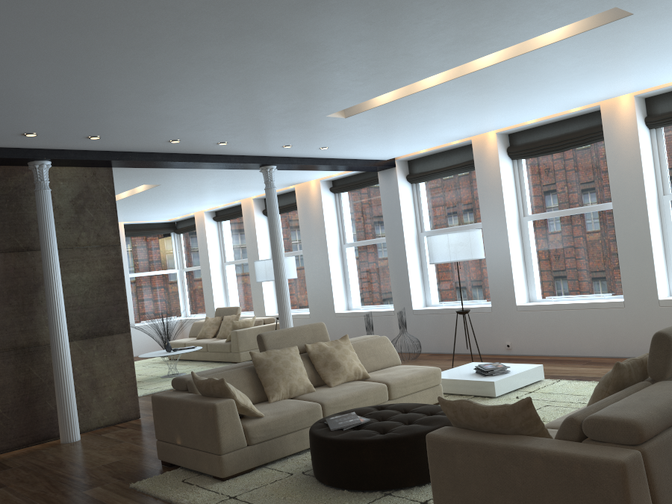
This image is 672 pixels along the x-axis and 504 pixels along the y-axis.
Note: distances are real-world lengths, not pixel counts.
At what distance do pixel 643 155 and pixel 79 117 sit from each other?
6.00 m

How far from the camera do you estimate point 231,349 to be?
1138 centimetres

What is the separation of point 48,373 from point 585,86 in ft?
20.7

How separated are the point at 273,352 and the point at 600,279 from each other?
464cm

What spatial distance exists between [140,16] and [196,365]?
8739mm

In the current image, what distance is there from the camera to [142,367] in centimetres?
1231

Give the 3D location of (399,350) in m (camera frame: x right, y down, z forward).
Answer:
(1.01, 1.56, 10.47)

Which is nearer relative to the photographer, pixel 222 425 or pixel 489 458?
pixel 489 458

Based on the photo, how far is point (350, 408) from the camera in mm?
5597

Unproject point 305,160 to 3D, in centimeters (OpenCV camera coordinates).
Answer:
(-42, -124, 902)

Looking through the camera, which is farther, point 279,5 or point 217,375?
point 217,375

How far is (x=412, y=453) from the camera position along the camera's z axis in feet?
13.6

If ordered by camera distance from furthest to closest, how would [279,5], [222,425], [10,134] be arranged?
[10,134] > [222,425] > [279,5]

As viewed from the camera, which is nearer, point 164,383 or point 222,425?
point 222,425

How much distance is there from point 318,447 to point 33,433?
152 inches

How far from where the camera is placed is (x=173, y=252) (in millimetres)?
15947

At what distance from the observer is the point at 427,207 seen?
10.3 metres

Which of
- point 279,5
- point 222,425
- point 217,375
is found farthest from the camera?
point 217,375

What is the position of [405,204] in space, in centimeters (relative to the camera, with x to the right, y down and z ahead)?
(109, -73, 1033)

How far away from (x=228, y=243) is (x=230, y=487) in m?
10.2

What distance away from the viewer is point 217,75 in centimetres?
499

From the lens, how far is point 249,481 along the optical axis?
15.4 feet

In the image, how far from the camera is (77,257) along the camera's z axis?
7.24 metres
